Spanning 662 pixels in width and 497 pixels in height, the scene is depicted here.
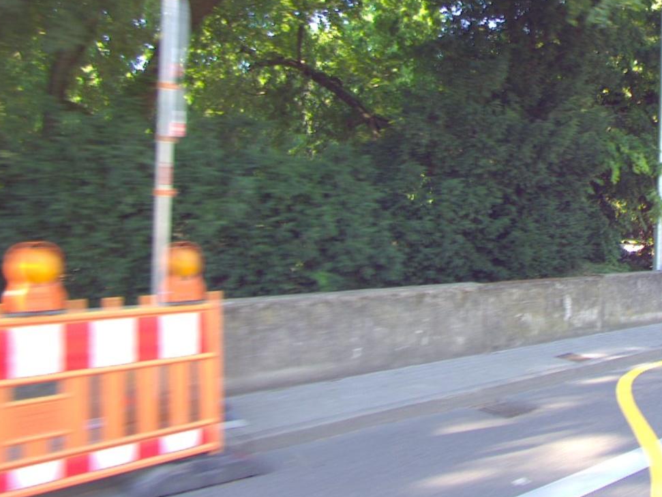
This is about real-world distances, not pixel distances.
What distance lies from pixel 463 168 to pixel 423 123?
36.5 inches

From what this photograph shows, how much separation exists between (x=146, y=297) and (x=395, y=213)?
3.66 meters

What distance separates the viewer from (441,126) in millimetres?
9412

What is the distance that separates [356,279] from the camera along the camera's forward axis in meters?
8.06

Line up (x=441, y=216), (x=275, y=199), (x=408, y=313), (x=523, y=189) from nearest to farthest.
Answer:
1. (x=408, y=313)
2. (x=275, y=199)
3. (x=441, y=216)
4. (x=523, y=189)

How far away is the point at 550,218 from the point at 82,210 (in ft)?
23.2

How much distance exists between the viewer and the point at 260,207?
7.33 m

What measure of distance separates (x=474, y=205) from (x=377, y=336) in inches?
139

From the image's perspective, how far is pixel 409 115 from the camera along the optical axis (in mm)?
9004

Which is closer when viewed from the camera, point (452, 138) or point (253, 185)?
point (253, 185)

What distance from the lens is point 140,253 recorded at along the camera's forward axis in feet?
21.9

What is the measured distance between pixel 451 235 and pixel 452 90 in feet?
6.49

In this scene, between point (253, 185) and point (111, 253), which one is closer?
point (111, 253)

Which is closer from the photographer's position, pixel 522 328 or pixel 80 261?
pixel 80 261

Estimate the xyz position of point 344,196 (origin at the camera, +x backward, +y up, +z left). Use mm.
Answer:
(-7810, 579, -169)

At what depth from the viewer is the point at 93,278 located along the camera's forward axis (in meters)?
6.73

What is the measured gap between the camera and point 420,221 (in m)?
8.94

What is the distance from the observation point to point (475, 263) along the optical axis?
9874 mm

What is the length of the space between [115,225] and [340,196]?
242 centimetres

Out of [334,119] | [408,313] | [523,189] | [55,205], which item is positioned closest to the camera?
[55,205]

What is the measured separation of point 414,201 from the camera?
30.3 ft

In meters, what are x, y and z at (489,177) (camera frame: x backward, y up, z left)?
(-9.68, 1.00, -2.32)

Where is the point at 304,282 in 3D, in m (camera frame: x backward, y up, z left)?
(-7.72, -0.37, 0.28)
